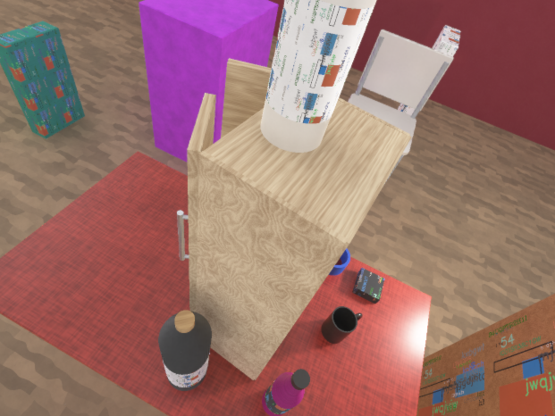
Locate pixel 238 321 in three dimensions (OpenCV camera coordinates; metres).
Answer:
(-0.069, 0.200, 0.563)

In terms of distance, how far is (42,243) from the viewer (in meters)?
0.840

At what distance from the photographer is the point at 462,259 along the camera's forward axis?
198.3cm

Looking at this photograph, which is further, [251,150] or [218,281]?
[218,281]

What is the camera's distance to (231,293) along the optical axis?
50.2 cm

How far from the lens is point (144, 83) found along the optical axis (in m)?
2.454

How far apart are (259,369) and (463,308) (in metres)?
1.537

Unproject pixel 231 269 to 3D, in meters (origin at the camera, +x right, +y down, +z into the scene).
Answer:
(-0.064, 0.086, 0.452)

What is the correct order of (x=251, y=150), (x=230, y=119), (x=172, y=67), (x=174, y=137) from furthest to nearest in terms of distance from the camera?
(x=174, y=137), (x=172, y=67), (x=230, y=119), (x=251, y=150)

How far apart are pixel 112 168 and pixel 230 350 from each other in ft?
5.118

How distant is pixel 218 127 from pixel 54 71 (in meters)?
0.955

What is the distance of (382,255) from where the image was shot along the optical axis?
1.875m

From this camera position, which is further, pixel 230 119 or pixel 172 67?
pixel 172 67

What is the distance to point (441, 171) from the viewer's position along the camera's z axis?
2515 millimetres

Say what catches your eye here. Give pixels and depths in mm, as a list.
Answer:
- mug (342, 321): 851 mm
- bottle (185, 349): 511 mm
- box (368, 286): 924 mm

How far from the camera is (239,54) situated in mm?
1595

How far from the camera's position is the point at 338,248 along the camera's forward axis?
0.305m

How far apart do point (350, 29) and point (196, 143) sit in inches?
7.18
